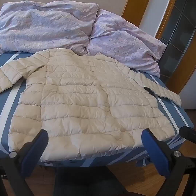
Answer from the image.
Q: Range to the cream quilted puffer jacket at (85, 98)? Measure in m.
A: 0.337 m
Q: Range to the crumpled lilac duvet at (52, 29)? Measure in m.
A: 0.504 m
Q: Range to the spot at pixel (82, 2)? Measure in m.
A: 0.487 m
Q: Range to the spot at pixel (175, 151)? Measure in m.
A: 0.066 m
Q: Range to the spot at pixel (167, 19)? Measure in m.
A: 0.648 m
